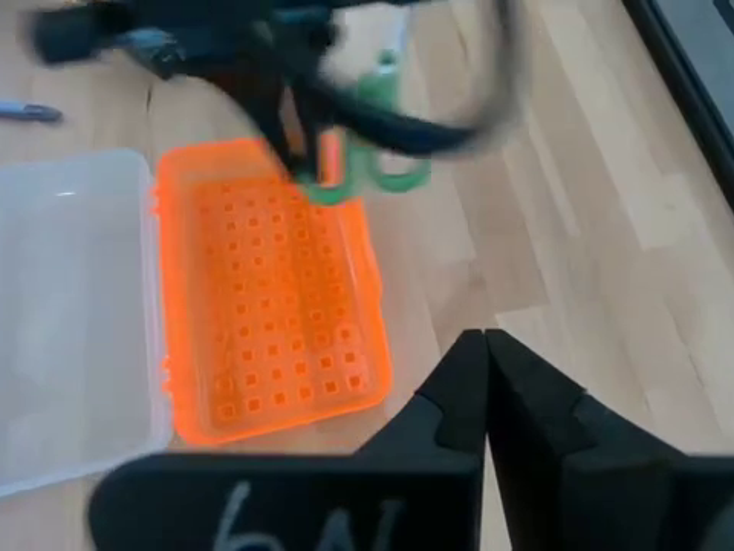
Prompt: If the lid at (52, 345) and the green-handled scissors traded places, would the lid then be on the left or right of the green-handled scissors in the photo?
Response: Right

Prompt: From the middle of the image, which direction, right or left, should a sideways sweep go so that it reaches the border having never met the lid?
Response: Right

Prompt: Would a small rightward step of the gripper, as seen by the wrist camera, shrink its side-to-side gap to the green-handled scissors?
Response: No

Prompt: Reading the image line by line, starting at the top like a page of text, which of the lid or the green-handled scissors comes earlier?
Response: The green-handled scissors

